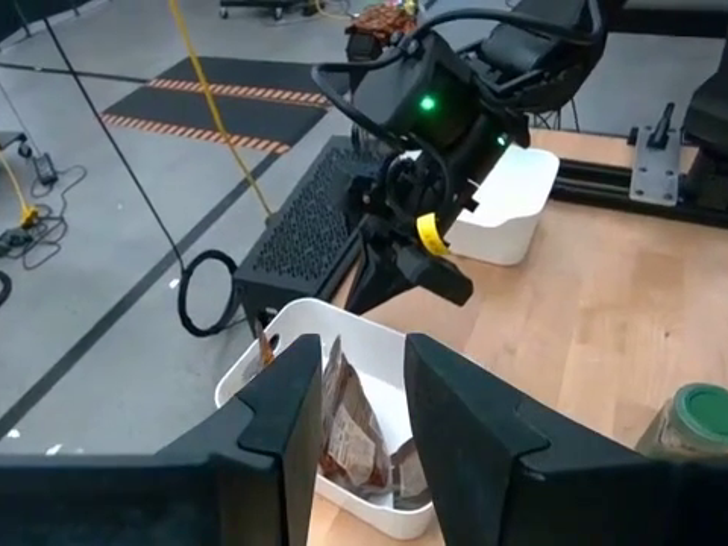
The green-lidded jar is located 12.7 inches from the end effector's fingertips.
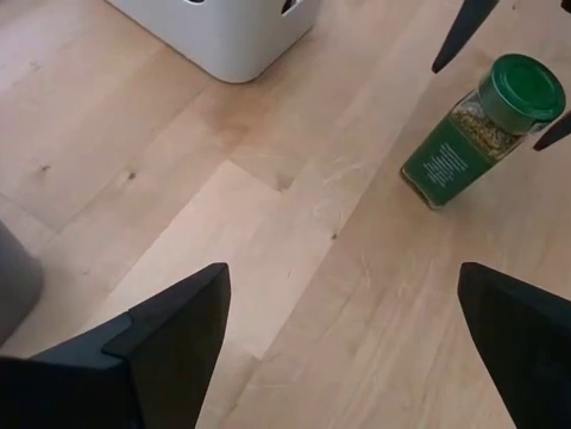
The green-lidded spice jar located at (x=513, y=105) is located 5.9 inches from the end effector's fingertips.
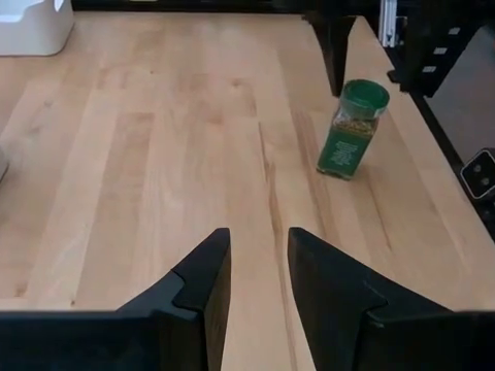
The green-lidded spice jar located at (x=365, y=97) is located 10.4 inches from the end effector's fingertips.
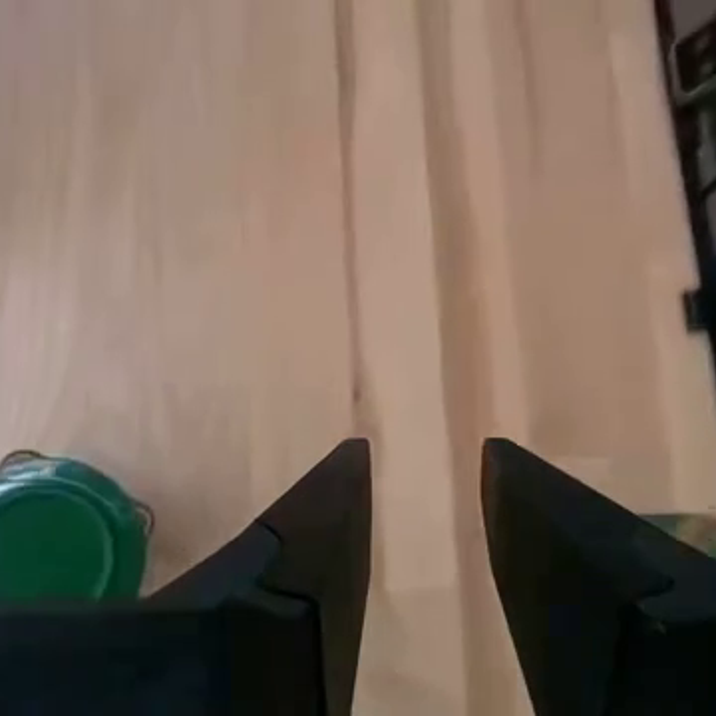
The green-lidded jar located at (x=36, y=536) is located 3.4 inches from the end effector's fingertips.
